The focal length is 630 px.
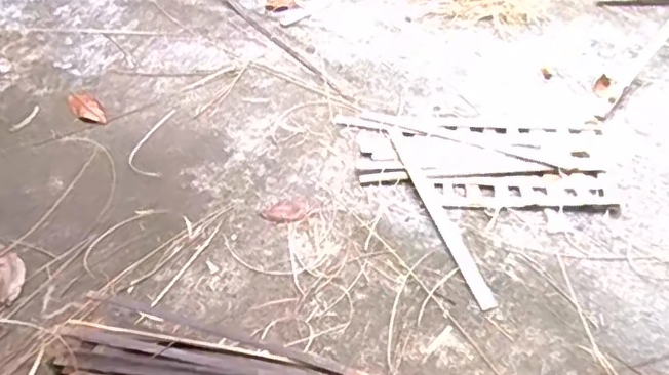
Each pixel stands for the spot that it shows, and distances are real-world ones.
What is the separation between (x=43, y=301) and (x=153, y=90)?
506mm

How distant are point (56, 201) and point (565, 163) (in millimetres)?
912

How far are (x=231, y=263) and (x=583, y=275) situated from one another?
0.565m

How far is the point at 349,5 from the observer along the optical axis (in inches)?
60.17

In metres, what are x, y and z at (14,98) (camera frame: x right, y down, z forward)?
(-0.646, -0.179, 1.265)

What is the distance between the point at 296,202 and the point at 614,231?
546 mm

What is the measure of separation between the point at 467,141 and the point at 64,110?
0.800 metres

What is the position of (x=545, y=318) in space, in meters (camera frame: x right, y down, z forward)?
(0.321, 0.199, 0.952)

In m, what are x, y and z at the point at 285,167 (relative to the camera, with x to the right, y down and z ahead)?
(-0.091, -0.037, 1.164)

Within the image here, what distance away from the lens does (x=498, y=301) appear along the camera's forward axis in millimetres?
971

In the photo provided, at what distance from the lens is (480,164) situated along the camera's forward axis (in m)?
1.163

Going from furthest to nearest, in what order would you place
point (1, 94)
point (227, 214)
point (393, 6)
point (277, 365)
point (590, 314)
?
1. point (393, 6)
2. point (1, 94)
3. point (227, 214)
4. point (590, 314)
5. point (277, 365)

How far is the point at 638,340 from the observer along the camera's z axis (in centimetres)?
92.7

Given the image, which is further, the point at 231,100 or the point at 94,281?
the point at 231,100

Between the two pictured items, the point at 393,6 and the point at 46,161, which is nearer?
the point at 46,161

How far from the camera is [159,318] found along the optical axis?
942 mm

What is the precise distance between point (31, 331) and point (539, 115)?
3.200 feet

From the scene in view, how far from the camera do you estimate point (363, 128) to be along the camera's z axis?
1231mm

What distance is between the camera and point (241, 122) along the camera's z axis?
1.241 metres

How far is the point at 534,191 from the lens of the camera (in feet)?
3.657

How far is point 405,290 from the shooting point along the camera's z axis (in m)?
0.983

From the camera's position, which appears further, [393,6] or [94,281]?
[393,6]

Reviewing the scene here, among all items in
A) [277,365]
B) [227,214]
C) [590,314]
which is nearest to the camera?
[277,365]
